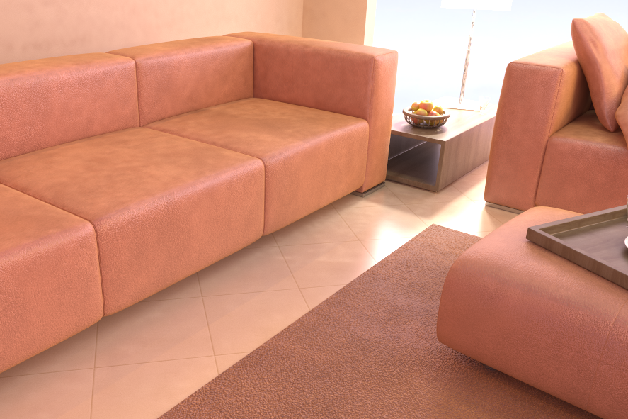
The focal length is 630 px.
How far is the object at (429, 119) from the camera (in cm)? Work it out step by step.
Opposite edges: (402, 113), (449, 117)
Actual size ≈ 23.4 cm
Apparent size = √((449 - 402)² + (117 - 113)²) = 47 px
Depth = focal length · actual size / apparent size = 630 · 23.4 / 47 = 313.7 cm
